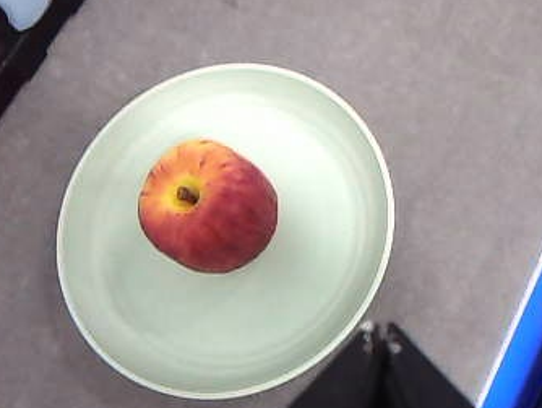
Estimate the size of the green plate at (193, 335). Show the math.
Physical span ≈ 20.4 cm
Edge pixels: (225, 65), (225, 397)
Span in the image = 397 - 65 = 332 px
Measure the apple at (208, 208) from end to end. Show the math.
Physical span ≈ 7.7 cm
Edge pixels: (149, 171), (266, 244)
Span in the image = √((266 - 149)² + (244 - 171)²) = 138 px
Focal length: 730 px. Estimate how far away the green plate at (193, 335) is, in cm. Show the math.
Distance = focal length × physical span / span in the image = 730 × 20.4 / 332 = 44.9 cm
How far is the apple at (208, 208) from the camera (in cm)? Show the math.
Distance = focal length × physical span / span in the image = 730 × 7.7 / 138 = 40.7 cm
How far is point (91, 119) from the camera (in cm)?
49.0
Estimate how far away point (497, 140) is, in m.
0.449
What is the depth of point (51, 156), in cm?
48.6
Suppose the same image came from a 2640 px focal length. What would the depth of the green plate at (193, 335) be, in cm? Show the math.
Distance = focal length × physical span / span in the image = 2640 × 20.4 / 332 = 162.2 cm
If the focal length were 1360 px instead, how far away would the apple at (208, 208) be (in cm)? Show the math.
Distance = focal length × physical span / span in the image = 1360 × 7.7 / 138 = 75.9 cm
